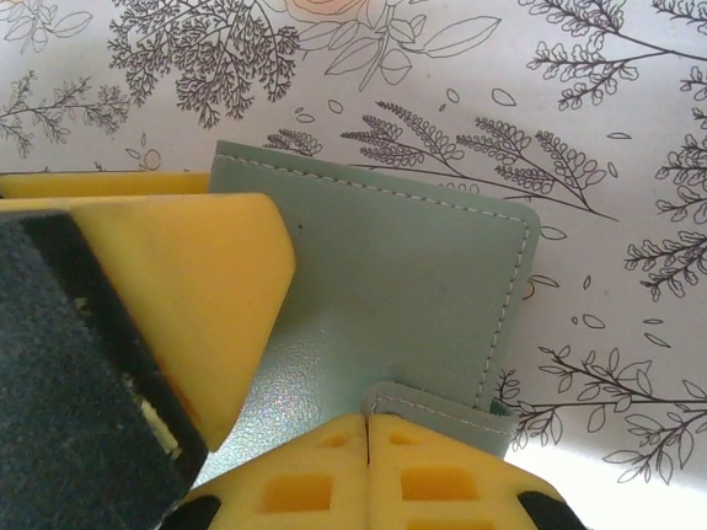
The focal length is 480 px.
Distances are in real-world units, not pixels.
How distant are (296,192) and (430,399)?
0.049m

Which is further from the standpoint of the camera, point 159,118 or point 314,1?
point 159,118

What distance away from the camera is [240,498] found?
0.210ft

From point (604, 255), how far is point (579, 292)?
0.011 meters

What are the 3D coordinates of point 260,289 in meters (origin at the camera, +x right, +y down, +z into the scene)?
(-0.015, 0.004, 0.078)

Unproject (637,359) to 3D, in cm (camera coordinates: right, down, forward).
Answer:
(6.7, 2.2, 11.2)

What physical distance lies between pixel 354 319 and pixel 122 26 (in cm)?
15.0

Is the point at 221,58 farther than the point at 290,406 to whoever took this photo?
Yes

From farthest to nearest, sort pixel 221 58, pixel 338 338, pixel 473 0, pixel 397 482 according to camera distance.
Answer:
1. pixel 221 58
2. pixel 473 0
3. pixel 338 338
4. pixel 397 482

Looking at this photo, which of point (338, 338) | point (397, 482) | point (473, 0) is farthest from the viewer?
point (473, 0)

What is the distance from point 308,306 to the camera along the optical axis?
9.8 centimetres

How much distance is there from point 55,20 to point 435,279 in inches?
7.45

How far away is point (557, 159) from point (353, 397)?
76 millimetres

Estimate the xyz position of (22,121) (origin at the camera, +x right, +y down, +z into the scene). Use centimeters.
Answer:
(-13.6, -5.9, 19.6)

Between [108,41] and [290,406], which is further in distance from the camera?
[108,41]

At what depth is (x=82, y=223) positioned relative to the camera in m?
0.052

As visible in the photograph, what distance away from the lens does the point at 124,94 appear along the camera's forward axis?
173mm

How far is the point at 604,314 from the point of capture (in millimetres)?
115

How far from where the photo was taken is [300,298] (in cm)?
9.8

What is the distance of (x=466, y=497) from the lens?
0.071 metres

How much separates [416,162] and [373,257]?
0.154ft

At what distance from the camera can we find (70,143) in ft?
0.606

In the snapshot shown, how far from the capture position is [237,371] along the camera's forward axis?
68 mm
